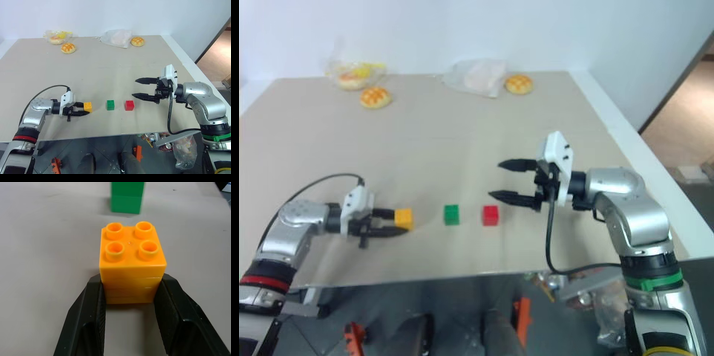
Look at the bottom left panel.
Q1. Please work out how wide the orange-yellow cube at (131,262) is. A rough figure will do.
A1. about 3 cm

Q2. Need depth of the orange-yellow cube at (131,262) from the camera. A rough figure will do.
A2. about 7 cm

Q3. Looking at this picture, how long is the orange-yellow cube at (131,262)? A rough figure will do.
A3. about 5 cm

